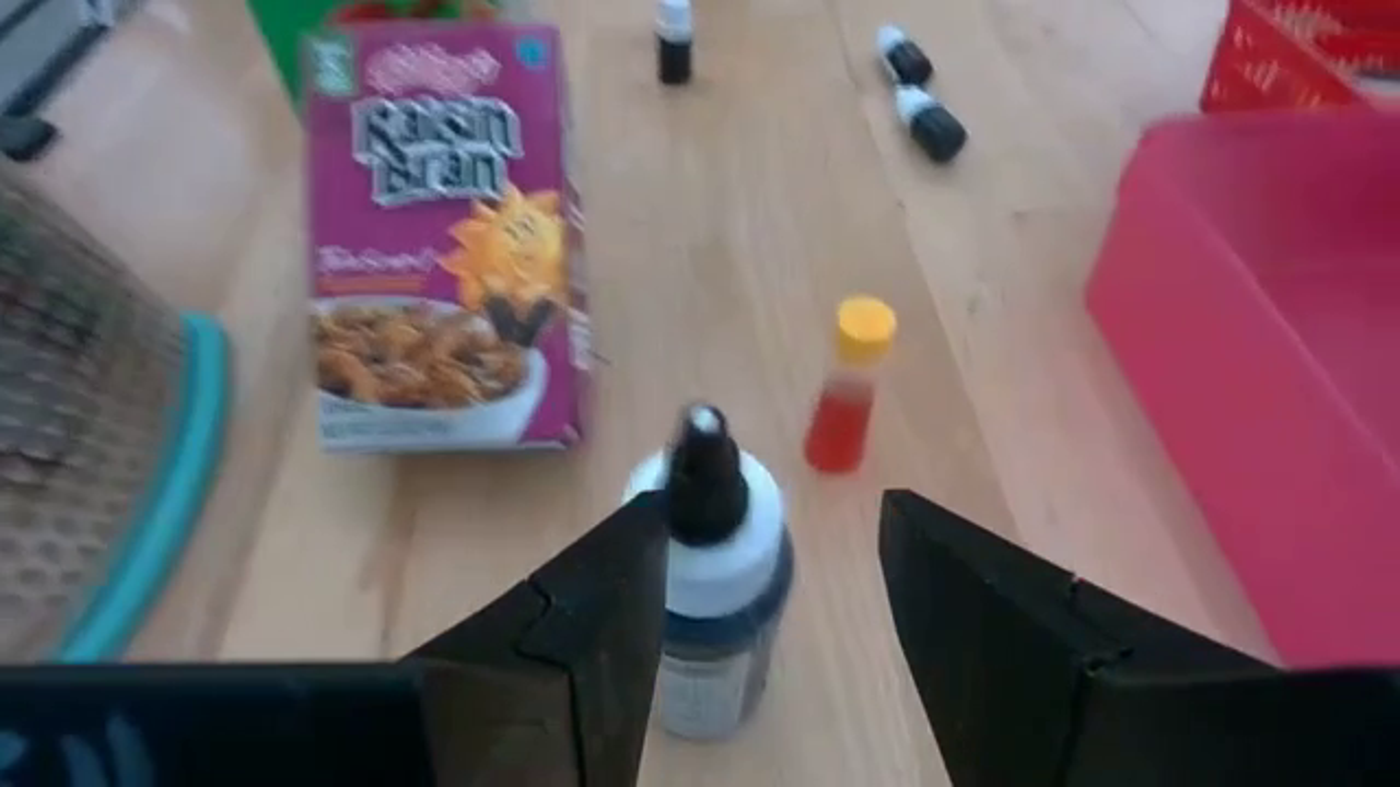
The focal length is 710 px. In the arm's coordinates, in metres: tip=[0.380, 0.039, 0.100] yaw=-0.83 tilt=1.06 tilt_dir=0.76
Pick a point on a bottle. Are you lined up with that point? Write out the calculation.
Bottle: at (705, 556)
Where the gripper would land if lowered straight down: (769, 544)
Gap right in the image ≈ -0.011 m
Gap up in the image ≈ -0.003 m
Image right, in the arm's axes = (cos(yaw), sin(yaw)) = (cos(-0.83), sin(-0.83)) = (0.675, -0.738)
Image up, in the arm's axes = (-sin(yaw), cos(yaw)) = (0.738, 0.675)
Move = gap right × image right + gap up × image up = -0.011 × (0.675, -0.738) + (-0.003) × (0.738, 0.675) = (-0.010, 0.006) m
New position = tip + move = (0.380, 0.039) + (-0.010, 0.006) = (0.370, 0.045) m
Length of the move = √((-0.010)² + 0.006²) = 0.012 m
Lined up (within 0.02 m)? 0.012 < 0.02, so yes
